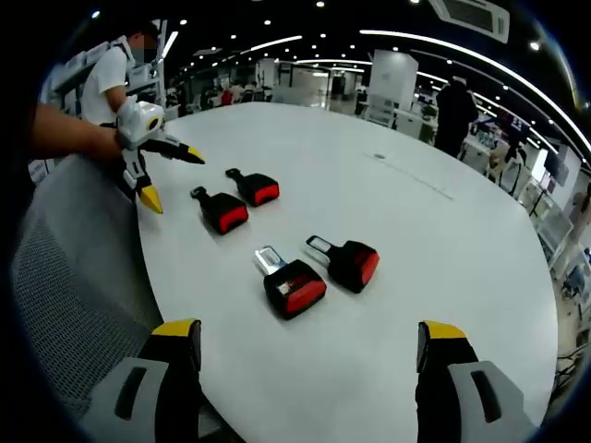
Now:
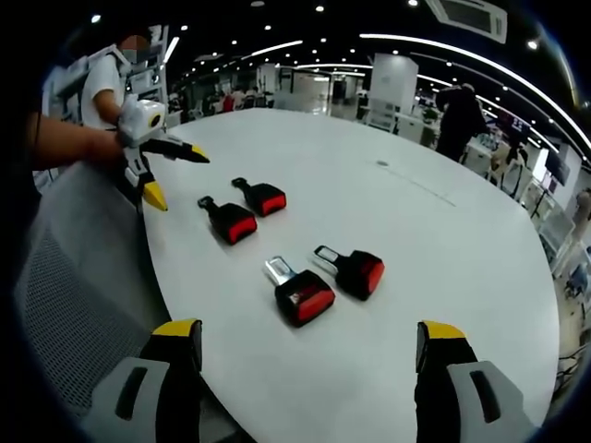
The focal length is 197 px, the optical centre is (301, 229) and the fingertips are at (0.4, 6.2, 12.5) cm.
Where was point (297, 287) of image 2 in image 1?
[287, 278]
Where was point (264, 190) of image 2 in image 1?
[257, 180]
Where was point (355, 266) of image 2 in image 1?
[349, 256]
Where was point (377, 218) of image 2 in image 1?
[372, 209]
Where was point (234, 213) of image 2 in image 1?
[225, 203]
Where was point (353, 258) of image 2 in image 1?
[346, 249]
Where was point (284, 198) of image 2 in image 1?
[277, 188]
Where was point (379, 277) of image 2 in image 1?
[373, 268]
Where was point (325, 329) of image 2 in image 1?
[317, 321]
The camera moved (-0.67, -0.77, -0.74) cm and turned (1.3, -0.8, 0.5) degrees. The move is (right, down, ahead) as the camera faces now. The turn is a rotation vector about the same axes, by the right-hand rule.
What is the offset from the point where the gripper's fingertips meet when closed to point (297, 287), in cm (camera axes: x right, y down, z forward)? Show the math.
In image 1: (287, 278)
Lens distortion: small
Corrected for the turn = (287, 278) rotated by (-1.3, 0.8, -0.5) degrees = (290, 283)
Shift in x = 290 - 297 = -7 px, too small to triangulate
Depth ≈ 19.4 cm
Right of the camera ≈ -0.4 cm
Down from the camera ≈ 5.9 cm
From the fingertips = (right, down, depth) - fingertips = (-0.4, 5.9, 19.4) - (0.4, 6.2, 12.5) = (-0.8, -0.3, 6.9) cm
Between the fingers? no
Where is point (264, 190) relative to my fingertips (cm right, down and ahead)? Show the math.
In image 1: (257, 180)
Lens distortion: small
Corrected for the turn = (257, 180) rotated by (-1.3, 0.8, -0.5) degrees = (260, 185)
Shift in y = 185 - 190 = -5 px, too small to triangulate
Depth ≈ 33.2 cm
Right of the camera ≈ -6.4 cm
Down from the camera ≈ -6.8 cm
From the fingertips = (right, down, depth) - fingertips = (-6.4, -6.8, 33.2) - (0.4, 6.2, 12.5) = (-6.8, -13.0, 20.7) cm
Between the fingers? no
